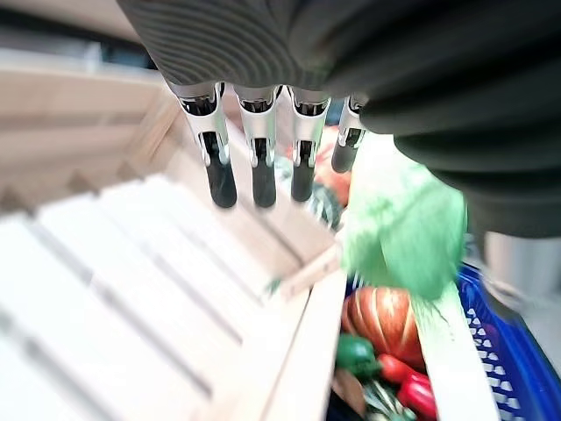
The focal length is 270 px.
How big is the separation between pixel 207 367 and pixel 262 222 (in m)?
0.237

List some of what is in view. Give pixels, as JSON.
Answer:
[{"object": "pumpkin", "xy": [386, 320]}]

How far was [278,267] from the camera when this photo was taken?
1.626 feet

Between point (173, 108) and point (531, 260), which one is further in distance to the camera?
point (173, 108)

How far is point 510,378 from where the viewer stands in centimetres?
40.6

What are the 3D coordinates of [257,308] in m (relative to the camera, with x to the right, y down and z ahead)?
(-0.047, 0.131, 0.440)

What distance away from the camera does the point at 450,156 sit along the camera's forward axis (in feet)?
0.211

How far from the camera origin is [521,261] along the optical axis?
9.6 centimetres

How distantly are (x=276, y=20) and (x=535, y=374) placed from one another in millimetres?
526

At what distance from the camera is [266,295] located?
0.471m

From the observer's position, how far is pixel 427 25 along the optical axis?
0.043 m

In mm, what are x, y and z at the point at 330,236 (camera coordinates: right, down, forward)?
(70, 16, 444)

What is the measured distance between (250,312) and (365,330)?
275mm

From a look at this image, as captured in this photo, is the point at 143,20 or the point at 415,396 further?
the point at 415,396

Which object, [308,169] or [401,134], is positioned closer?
[401,134]

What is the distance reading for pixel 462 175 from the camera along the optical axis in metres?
0.072

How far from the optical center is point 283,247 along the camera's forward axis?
0.480m

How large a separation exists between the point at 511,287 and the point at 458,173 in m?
0.067
